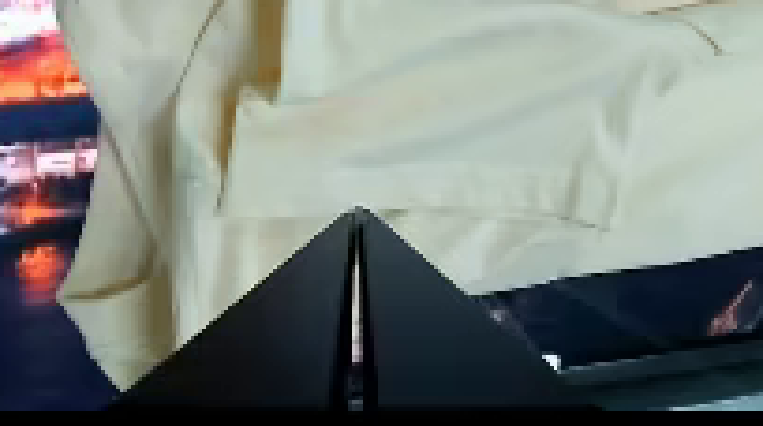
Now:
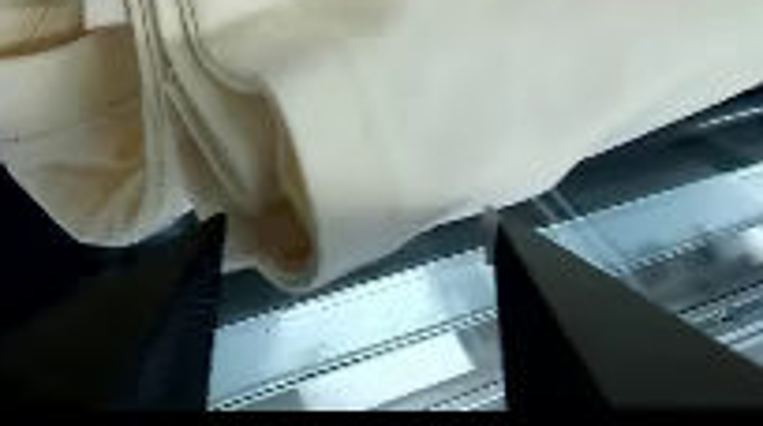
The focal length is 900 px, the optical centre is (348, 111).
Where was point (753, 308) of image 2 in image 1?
out of view
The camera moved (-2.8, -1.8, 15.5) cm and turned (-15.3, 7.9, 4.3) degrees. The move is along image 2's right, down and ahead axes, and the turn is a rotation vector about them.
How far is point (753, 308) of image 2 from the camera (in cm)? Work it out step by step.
In image 1: out of view, so can't triangulate
Estimated depth: about 45.6 cm
